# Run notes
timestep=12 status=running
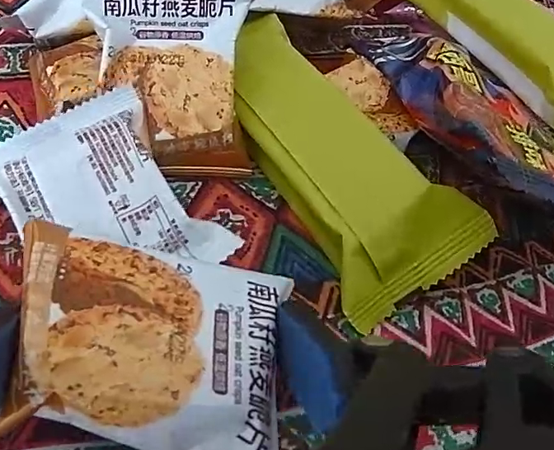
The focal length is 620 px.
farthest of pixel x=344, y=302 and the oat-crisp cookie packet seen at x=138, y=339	pixel x=344, y=302
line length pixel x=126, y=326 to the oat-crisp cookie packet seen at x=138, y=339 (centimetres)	0.4
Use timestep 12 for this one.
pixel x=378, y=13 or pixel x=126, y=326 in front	pixel x=126, y=326
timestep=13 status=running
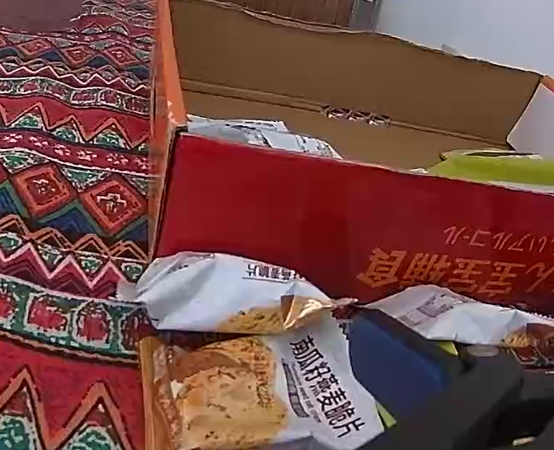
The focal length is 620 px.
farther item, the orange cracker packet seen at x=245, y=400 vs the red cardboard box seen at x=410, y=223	red cardboard box
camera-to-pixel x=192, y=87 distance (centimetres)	42.4
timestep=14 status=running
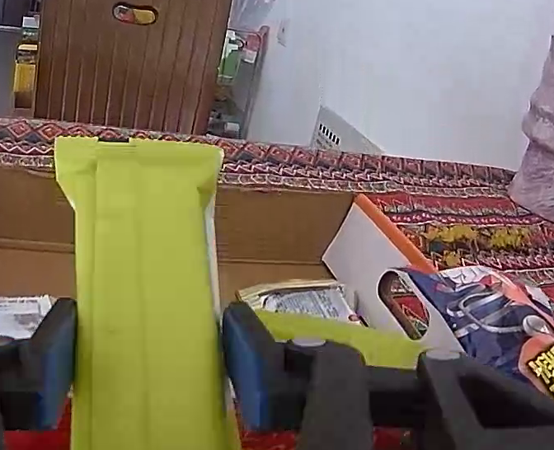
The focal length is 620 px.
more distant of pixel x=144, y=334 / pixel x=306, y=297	pixel x=306, y=297
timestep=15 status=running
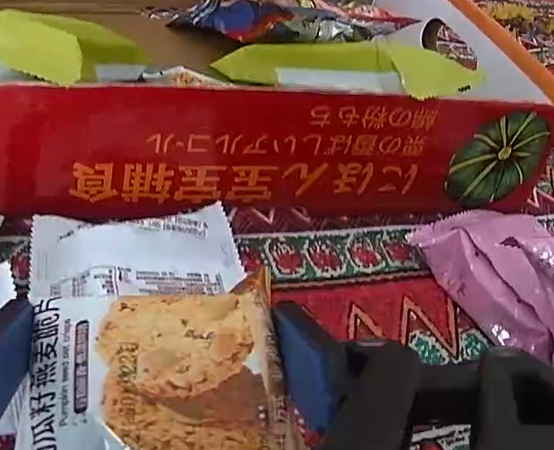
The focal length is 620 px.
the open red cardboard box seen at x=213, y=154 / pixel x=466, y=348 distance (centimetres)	12.9
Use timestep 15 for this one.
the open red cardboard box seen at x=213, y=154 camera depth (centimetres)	23.9
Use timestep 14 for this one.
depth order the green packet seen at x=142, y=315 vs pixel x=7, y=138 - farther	pixel x=7, y=138
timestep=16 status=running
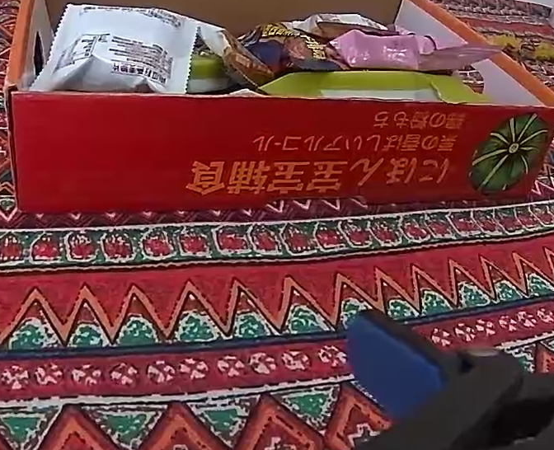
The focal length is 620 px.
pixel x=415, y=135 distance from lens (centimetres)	32.4
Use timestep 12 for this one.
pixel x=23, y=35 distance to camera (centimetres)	27.9
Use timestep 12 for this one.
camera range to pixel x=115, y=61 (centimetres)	20.8
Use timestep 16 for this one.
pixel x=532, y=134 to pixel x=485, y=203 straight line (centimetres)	5.2
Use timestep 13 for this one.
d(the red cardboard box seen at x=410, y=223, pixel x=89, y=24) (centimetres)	38.4
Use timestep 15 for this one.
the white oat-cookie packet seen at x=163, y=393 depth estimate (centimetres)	12.1
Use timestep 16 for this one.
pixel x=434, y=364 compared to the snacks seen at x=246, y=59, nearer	pixel x=434, y=364
